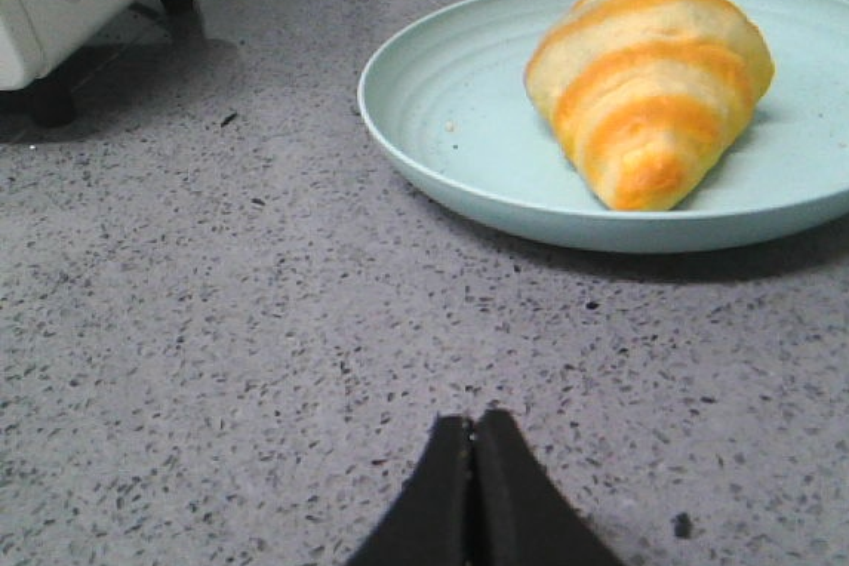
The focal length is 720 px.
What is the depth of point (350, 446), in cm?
17.0
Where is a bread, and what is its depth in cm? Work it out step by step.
Location: (654, 71)
Edge pixels: (570, 159), (728, 1)
Apparent size = sqrt((728 - 570)**2 + (159 - 1)**2) = 223 px
Actual size ~ 7.3 cm
Depth = focal length * actual size / apparent size = 720 * 7.3 / 223 = 23.6 cm
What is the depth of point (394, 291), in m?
0.214
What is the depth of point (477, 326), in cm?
19.9
